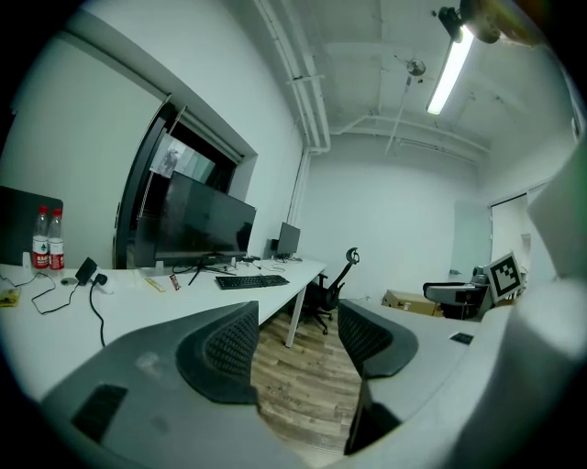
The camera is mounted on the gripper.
**Question:** Give the 3D distance separating the surface at (x=300, y=131) and the surface at (x=229, y=301).
1) 3.62 meters
2) 5.31 meters
3) 7.80 meters
4) 2.46 meters
**Answer:** 4) 2.46 meters

**Question:** Give the 3D distance separating the surface at (x=324, y=299) and the surface at (x=421, y=202).
1) 2.27 meters
2) 3.63 meters
**Answer:** 1) 2.27 meters

**Question:** Give the 3D distance separating the surface at (x=412, y=234) and the surface at (x=416, y=159).
1) 1.47 meters
2) 0.57 meters
3) 2.36 meters
4) 0.92 meters
**Answer:** 1) 1.47 meters

**Question:** Depth to the surface at (x=324, y=299), please.
1) 1.47 meters
2) 0.79 meters
**Answer:** 1) 1.47 meters

